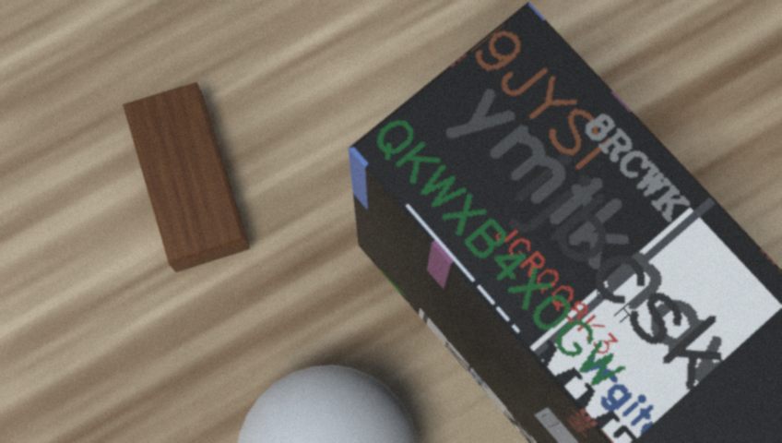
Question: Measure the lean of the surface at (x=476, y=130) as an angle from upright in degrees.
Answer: 90

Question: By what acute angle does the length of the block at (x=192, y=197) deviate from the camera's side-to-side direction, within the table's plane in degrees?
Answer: 72

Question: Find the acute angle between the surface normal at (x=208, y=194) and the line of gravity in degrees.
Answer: 0

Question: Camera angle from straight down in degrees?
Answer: 13

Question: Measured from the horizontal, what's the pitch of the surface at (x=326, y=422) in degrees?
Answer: 22

